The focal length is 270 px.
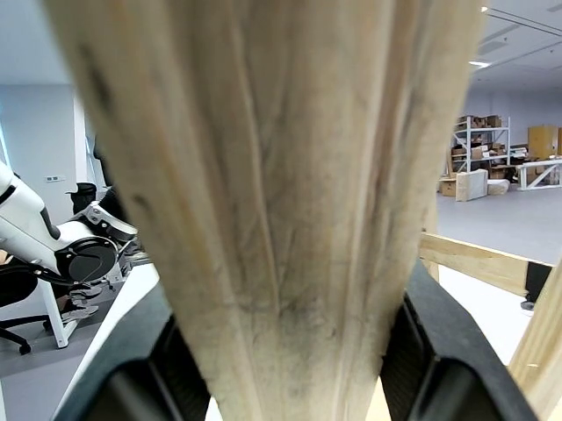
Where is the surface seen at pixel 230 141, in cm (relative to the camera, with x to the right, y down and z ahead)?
(-1.1, -1.5, 4.9)

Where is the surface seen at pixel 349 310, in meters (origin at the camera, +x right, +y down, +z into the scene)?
(0.014, 0.020, 0.062)

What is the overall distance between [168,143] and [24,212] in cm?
44.0

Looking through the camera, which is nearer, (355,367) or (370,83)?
(370,83)

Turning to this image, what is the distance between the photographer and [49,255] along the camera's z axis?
34.0cm

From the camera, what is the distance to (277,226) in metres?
0.057

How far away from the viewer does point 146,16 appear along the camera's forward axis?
38 mm

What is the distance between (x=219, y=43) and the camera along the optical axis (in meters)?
0.042

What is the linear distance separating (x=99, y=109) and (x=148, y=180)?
0.54 inches

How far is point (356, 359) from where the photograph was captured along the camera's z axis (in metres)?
0.067

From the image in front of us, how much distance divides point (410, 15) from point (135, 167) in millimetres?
53

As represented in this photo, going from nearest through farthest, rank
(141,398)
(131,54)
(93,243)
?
(131,54)
(141,398)
(93,243)

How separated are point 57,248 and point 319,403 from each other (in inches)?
15.97

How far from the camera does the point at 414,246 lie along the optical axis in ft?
0.206

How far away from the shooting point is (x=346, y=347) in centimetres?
6.4

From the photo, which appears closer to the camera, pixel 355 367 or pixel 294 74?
pixel 294 74

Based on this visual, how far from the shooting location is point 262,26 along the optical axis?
4.2cm

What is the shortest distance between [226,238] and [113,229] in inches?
14.47

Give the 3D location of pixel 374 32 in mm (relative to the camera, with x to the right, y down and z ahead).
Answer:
(13, -31, 43)

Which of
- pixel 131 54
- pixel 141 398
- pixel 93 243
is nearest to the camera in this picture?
pixel 131 54

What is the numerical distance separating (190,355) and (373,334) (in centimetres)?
4.6

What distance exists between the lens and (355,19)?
0.042m

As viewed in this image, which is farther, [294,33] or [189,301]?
[189,301]
